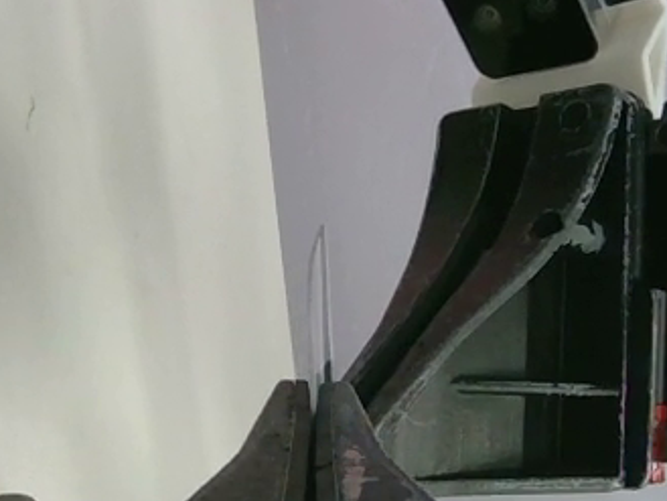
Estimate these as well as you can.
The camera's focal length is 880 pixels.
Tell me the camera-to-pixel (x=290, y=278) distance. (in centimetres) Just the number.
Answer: 77.4
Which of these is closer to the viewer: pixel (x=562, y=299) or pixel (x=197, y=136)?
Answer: pixel (x=562, y=299)
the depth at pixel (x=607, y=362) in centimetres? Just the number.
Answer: 21.2
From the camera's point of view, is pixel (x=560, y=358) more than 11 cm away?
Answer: Yes.
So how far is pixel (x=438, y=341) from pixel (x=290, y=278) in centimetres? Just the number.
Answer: 58.8
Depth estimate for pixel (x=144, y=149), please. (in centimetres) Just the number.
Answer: 49.2
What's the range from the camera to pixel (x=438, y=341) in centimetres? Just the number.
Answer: 19.0
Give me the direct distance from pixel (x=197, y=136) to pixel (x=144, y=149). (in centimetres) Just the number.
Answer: 8.7
